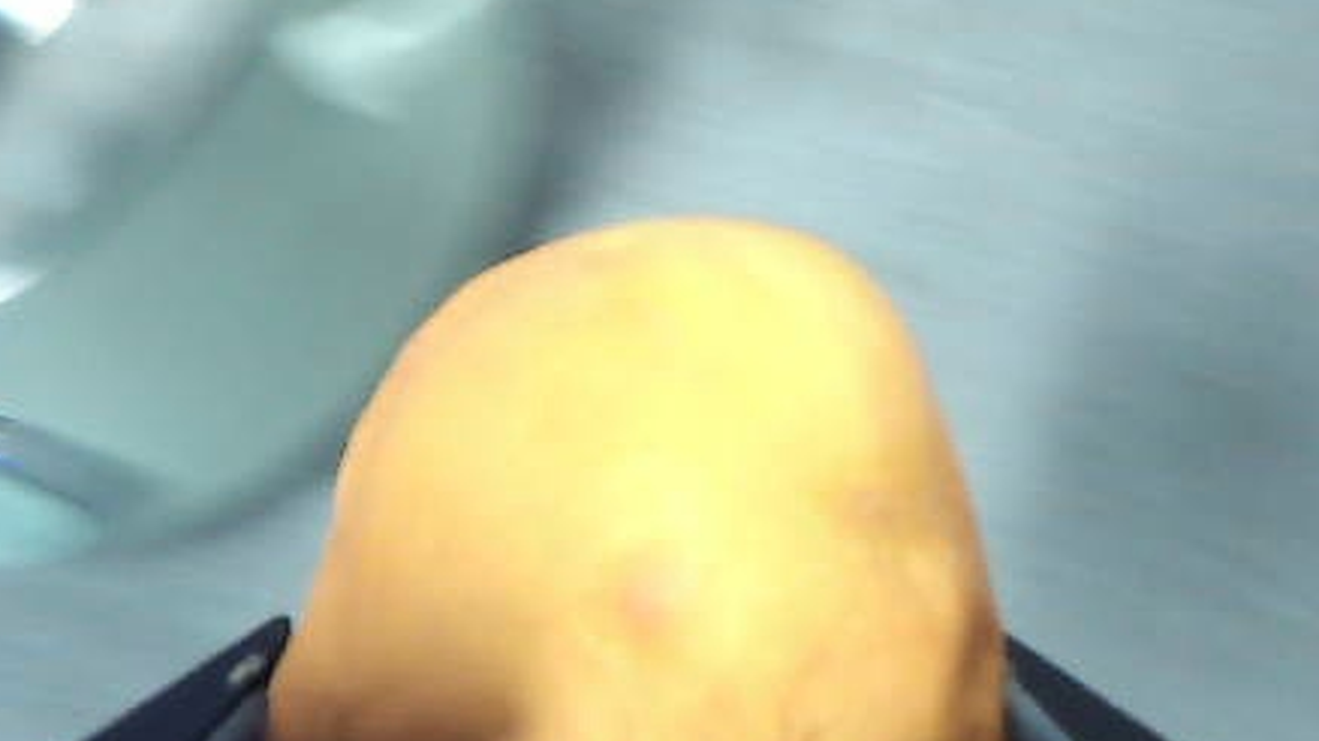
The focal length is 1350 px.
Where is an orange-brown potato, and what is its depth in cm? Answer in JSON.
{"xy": [639, 694], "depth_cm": 8.7}
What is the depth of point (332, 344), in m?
0.304
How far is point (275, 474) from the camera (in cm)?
32.8
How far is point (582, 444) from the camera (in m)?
0.097
